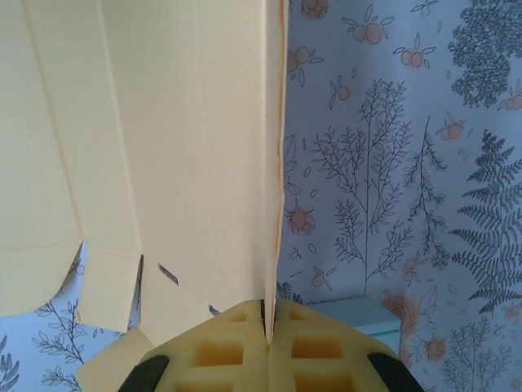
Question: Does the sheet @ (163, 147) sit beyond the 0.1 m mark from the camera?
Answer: yes

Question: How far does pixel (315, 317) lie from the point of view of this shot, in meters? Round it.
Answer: The camera is 0.08 m from pixel (315, 317).

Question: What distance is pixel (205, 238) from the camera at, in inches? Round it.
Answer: The depth is 5 in.

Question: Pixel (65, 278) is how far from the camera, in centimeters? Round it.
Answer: Maybe 19 cm.

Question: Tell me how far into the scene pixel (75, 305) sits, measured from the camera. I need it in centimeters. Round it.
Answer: Roughly 20 cm.

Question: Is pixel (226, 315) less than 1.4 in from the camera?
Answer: no

